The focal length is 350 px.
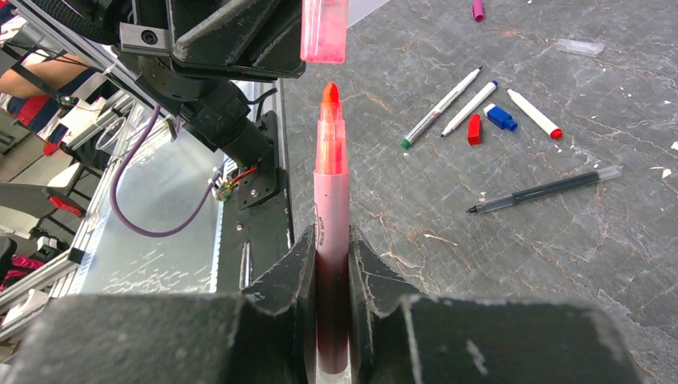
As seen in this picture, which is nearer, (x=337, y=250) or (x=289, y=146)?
(x=337, y=250)

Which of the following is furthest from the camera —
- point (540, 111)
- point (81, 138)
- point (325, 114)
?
point (81, 138)

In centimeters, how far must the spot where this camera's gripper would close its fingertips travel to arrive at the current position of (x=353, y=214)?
24.1

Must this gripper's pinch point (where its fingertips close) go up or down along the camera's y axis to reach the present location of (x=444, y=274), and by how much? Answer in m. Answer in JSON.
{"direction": "down", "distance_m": 0.053}

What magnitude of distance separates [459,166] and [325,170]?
280mm

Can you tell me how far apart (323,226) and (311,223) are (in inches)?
12.29

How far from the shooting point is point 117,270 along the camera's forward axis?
59.6 centimetres

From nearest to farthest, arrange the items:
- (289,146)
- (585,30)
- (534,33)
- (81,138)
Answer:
(585,30) → (534,33) → (289,146) → (81,138)

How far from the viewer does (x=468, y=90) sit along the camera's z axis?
1.310 feet

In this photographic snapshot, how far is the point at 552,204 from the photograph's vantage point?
28.4 centimetres

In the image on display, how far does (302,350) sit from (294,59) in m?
0.12

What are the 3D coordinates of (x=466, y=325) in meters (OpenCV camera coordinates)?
(0.012, 0.013, 0.033)

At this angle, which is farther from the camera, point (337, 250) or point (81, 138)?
point (81, 138)

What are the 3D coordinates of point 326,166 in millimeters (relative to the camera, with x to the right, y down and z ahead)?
(-3, -8, 103)

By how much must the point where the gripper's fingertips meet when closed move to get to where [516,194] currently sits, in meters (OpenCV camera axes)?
(0.158, -0.016, 0.149)

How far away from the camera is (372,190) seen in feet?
1.29

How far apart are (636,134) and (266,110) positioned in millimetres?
523

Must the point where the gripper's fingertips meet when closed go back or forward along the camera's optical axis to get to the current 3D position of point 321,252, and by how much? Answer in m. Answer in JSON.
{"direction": "back", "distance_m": 0.039}

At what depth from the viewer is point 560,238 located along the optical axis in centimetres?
26.7

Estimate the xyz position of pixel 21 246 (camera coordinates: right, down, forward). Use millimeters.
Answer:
(-2566, 429, 2782)

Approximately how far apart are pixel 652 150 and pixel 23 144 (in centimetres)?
613.7

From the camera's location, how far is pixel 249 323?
0.137 ft

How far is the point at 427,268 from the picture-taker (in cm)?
31.0

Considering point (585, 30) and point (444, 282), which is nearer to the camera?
point (444, 282)

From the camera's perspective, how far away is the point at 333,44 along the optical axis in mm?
93

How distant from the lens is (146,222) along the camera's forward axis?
2.089ft

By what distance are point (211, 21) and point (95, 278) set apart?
0.68m
